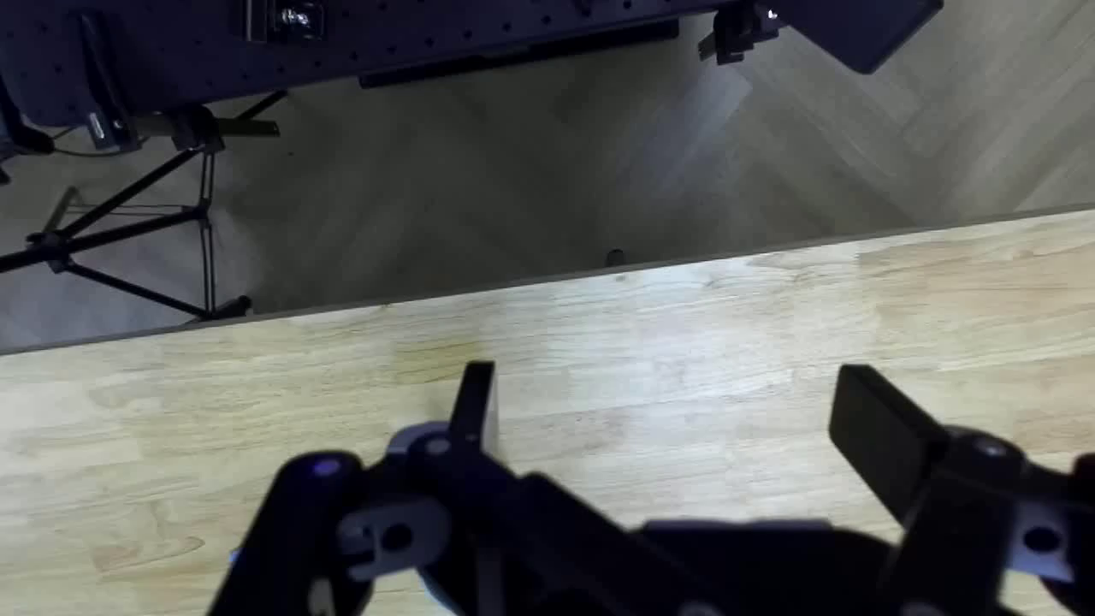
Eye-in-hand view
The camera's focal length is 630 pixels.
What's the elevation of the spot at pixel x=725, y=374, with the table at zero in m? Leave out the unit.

0.000

